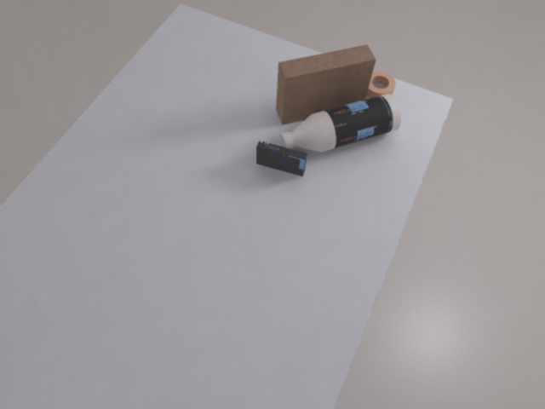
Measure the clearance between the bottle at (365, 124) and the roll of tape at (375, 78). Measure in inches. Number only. 1.0
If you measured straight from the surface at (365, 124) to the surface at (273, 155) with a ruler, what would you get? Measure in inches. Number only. 6.2
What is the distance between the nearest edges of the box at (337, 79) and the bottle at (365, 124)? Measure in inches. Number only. 0.7
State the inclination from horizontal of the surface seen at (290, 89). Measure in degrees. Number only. 90
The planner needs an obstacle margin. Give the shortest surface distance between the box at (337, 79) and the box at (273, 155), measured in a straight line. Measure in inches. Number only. 3.1
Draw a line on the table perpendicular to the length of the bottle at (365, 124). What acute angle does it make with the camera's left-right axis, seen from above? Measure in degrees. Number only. 67
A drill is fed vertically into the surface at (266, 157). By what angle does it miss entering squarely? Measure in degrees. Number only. 90
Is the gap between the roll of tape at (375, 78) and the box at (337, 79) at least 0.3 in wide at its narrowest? Yes
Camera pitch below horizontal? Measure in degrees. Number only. 59
